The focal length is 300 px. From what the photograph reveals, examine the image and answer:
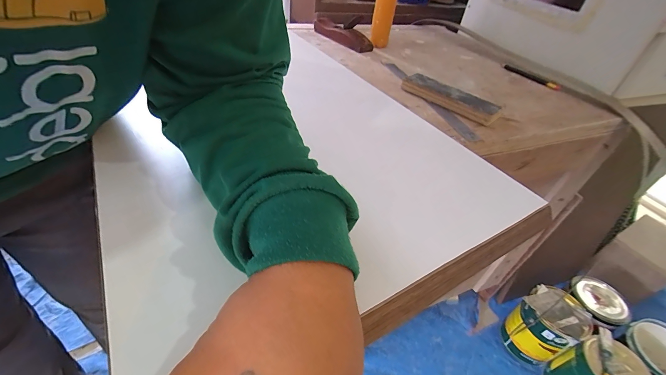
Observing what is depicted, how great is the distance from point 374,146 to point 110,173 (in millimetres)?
387

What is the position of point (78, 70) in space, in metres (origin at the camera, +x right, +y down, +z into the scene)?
(-0.196, -0.090, 0.231)

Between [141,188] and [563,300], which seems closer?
[141,188]

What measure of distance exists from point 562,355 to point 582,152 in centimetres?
63.8

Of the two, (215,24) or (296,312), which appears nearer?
(296,312)

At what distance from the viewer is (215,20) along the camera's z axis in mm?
222

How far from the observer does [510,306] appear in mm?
1097

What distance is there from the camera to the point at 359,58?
0.70 m

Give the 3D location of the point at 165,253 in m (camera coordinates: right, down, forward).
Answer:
(-0.130, 0.051, 0.231)

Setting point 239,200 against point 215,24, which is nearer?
point 239,200

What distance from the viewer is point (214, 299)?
0.691 ft

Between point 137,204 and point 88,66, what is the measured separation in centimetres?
11.6

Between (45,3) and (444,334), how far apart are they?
3.803 ft

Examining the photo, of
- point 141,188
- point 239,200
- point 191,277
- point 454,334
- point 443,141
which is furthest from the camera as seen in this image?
point 454,334

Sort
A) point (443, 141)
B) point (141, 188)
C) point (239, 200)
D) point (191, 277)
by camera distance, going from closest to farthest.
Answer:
point (239, 200) → point (191, 277) → point (141, 188) → point (443, 141)

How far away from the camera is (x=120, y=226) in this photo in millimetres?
246

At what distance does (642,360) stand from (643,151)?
581mm

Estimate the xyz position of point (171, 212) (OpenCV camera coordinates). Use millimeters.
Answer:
(-144, 22, 266)

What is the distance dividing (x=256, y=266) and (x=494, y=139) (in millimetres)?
449

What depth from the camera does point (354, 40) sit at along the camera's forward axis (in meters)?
0.73

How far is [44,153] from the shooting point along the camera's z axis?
1.009 feet

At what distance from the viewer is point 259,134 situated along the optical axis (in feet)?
0.76

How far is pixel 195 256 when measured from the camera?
0.23m
